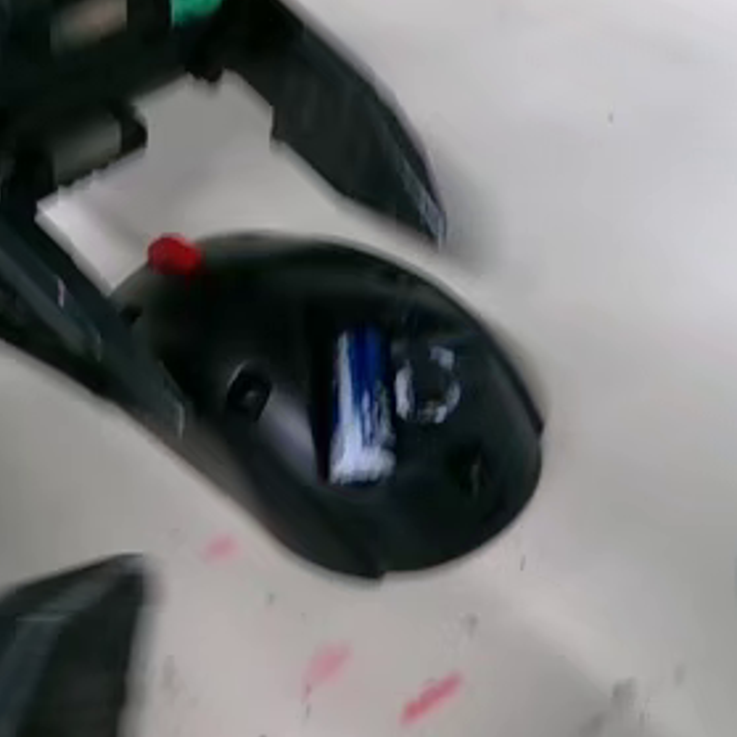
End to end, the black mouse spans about 0.095 m.
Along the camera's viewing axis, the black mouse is 0.206 m out.
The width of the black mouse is 0.060 m.
